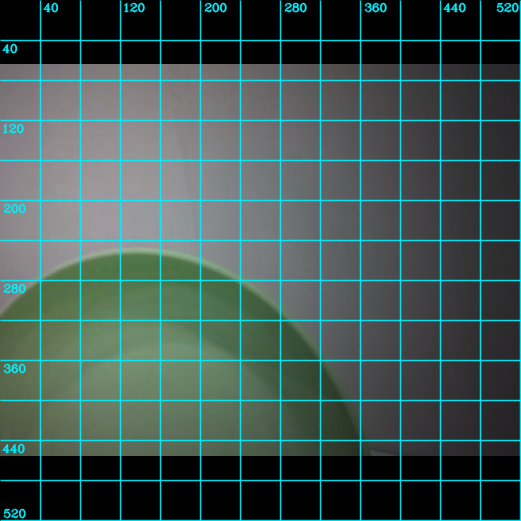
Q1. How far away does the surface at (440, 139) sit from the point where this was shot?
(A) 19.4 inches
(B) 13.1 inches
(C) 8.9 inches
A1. B

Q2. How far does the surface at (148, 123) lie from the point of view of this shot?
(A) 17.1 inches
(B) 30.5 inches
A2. A

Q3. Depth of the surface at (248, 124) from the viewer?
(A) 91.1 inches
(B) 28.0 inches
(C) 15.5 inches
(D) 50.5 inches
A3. C

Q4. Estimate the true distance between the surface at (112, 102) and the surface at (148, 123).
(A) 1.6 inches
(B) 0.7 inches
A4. A

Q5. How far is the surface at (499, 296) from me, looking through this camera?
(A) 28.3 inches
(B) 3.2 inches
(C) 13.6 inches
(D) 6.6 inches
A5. C

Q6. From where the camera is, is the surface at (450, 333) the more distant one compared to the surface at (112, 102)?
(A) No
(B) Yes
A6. A

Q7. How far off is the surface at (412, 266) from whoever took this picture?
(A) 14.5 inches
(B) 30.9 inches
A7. A

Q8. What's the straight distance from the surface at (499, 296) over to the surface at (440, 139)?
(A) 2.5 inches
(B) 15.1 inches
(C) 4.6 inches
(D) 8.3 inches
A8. C

